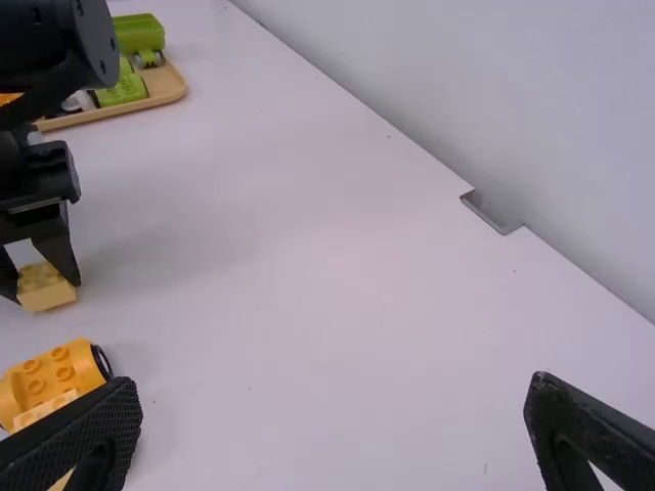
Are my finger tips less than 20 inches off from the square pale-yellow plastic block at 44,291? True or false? True.
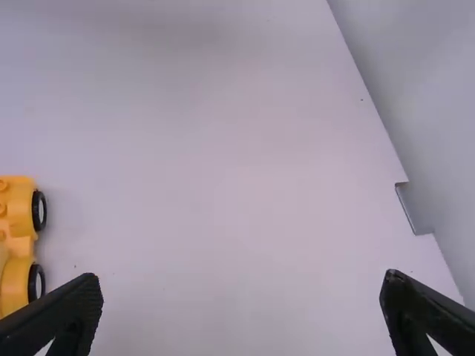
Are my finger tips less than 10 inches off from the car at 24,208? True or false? True.
